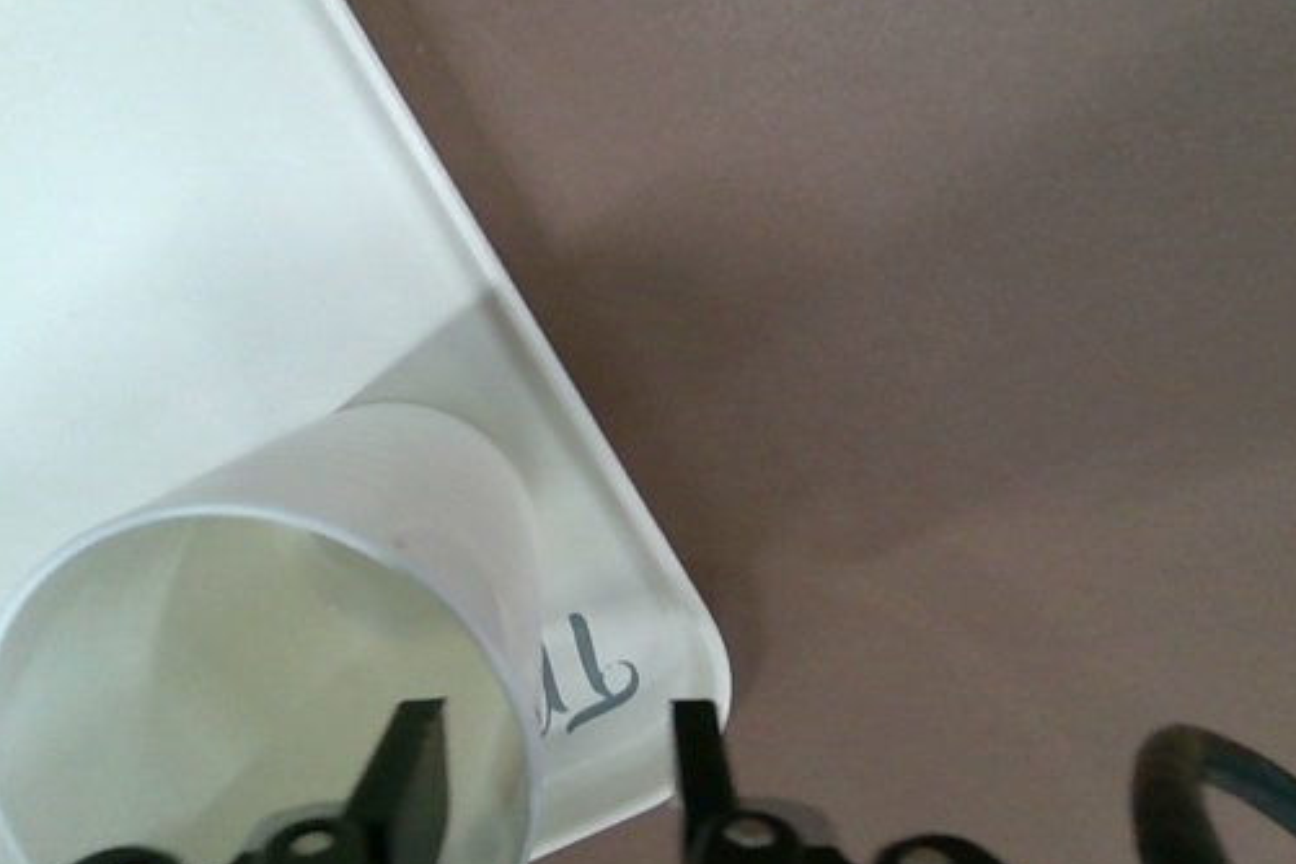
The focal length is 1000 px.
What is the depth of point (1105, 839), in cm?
22.5
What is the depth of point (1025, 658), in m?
0.214
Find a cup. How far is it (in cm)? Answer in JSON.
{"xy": [197, 673], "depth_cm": 17.7}
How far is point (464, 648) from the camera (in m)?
0.207
